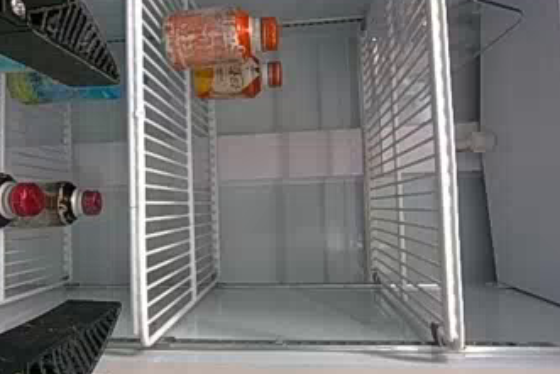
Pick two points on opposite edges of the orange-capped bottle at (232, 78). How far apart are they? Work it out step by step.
Actual size: about 12.6 cm
Opposite edges: (195, 81), (281, 75)
Size in pixels = sqrt((281 - 195)^2 + (81 - 75)^2) = 86 px
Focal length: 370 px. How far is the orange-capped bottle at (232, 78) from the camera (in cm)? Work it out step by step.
Distance = focal length * actual size / size in pixels = 370 * 12.6 / 86 = 54.2 cm
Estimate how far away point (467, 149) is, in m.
0.60
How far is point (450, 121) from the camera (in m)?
0.32
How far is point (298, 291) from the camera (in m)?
0.59
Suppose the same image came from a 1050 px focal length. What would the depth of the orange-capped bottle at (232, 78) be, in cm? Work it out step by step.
Distance = focal length * actual size / size in pixels = 1050 * 12.6 / 86 = 153.8 cm
